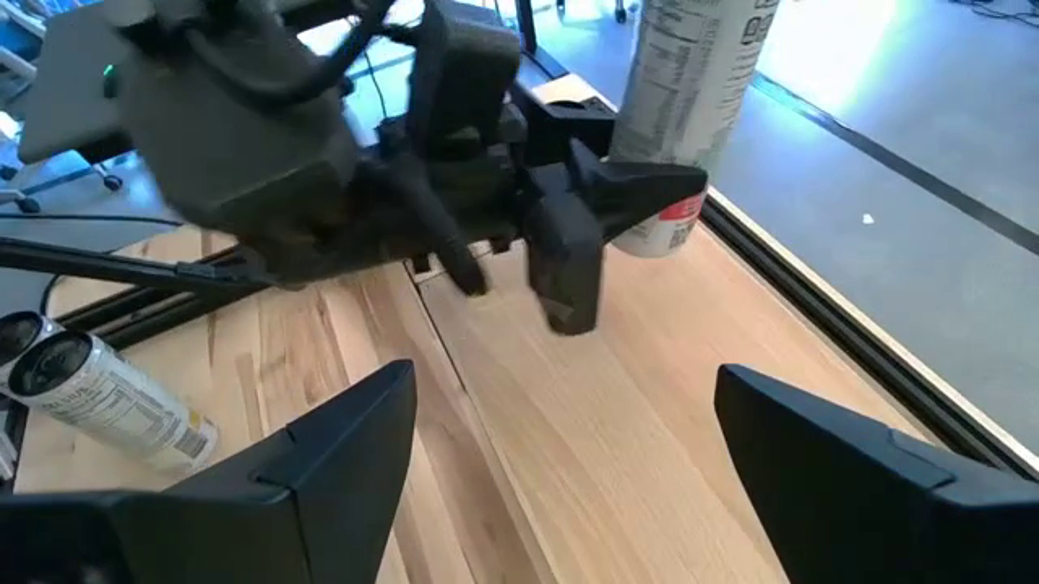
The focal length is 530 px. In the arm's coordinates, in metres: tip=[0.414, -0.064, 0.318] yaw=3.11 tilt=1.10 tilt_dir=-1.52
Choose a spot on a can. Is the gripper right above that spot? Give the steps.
Can: pixel (77, 382)
Spot straight below the gripper: below the image
Offset right in the image ≈ -0.356 m
Offset up in the image ≈ 0.135 m
Image right, in the arm's axes = (cos(yaw), sin(yaw)) = (cos(3.11), sin(3.11)) = (-1.000, 0.032)
Image up, in the arm's axes = (-sin(yaw), cos(yaw)) = (-0.032, -1.000)
Move = offset right * image right + offset up * image up = -0.356 * (-1.000, 0.032) + 0.135 * (-0.032, -1.000) = (0.352, -0.146) m
New position = tip + move = (0.414, -0.064) + (0.352, -0.146) = (0.766, -0.210) m
Distance to move = sqrt(0.352^2 + (-0.146)^2) = 0.381 m
Lined up (within 0.02 m)? 0.381 >= 0.02, so no
